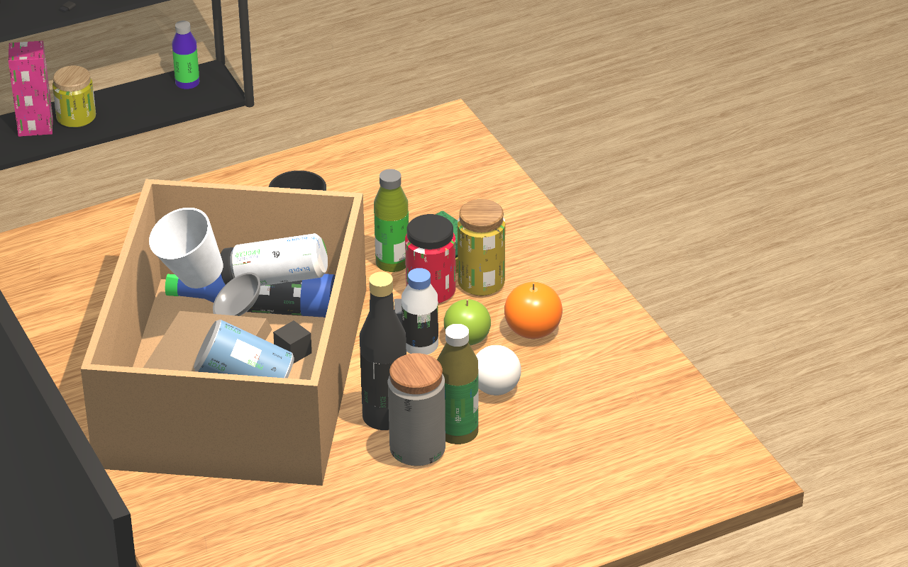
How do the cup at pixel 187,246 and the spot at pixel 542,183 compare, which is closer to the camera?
cup at pixel 187,246
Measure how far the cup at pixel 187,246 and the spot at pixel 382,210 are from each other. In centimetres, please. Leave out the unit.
28
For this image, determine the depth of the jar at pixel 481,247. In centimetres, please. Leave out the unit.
367
